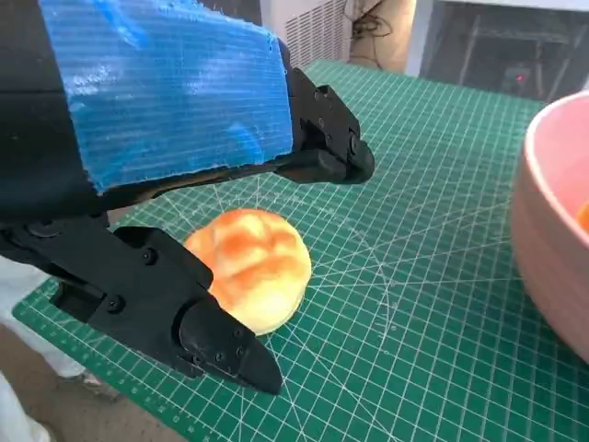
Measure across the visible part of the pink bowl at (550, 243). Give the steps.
Physical size ≈ 11.2 cm
Edges: (550, 105), (550, 323)
Size in the image = 323 - 105 = 218 px
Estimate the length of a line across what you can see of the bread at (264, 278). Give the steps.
Physical size ≈ 7.0 cm
Edges: (222, 215), (290, 316)
Size in the image = √((290 - 222)² + (316 - 215)²) = 122 px
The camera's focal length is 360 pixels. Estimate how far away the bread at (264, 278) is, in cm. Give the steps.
Distance from the camera = focal length × physical size / size in the image = 360 × 7.0 / 122 = 20.7 cm
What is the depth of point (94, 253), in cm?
7.2
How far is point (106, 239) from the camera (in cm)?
7.4
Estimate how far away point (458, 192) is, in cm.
28.5
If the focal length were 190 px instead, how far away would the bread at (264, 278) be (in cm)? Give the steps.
Distance from the camera = focal length × physical size / size in the image = 190 × 7.0 / 122 = 10.9 cm
